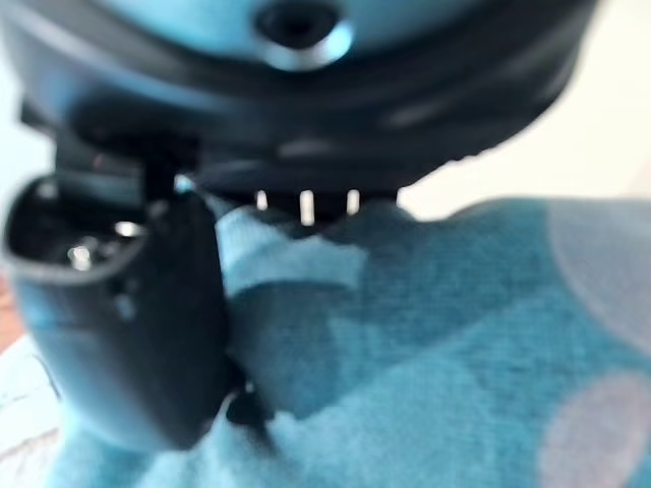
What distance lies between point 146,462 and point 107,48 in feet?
0.321

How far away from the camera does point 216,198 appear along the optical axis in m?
0.107

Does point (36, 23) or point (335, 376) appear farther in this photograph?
point (335, 376)

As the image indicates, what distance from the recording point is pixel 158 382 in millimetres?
65

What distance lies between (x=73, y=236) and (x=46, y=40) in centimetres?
3.4

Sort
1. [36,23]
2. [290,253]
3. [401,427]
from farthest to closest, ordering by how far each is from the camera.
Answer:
[290,253] → [401,427] → [36,23]

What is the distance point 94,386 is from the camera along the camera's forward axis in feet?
0.210

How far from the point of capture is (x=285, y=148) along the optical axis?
0.062 metres

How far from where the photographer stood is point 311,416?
69 mm

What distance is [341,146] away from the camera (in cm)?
6.2

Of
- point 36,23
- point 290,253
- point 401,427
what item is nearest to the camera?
point 36,23

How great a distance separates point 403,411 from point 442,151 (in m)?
0.056

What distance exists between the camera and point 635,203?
79 mm

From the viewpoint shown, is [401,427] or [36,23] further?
[401,427]

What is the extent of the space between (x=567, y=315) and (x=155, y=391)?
88 mm

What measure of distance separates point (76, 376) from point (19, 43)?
0.060 metres

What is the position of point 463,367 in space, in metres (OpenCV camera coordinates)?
(0.029, 0.024, 0.064)

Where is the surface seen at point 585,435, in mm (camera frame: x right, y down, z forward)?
(48, 34, 56)

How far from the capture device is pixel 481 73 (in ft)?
0.164

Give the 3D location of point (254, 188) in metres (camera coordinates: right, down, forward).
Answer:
(-0.021, -0.019, 0.091)

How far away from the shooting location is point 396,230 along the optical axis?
0.081 meters

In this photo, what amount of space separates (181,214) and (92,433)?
6.7cm

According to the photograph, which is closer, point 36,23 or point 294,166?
point 36,23
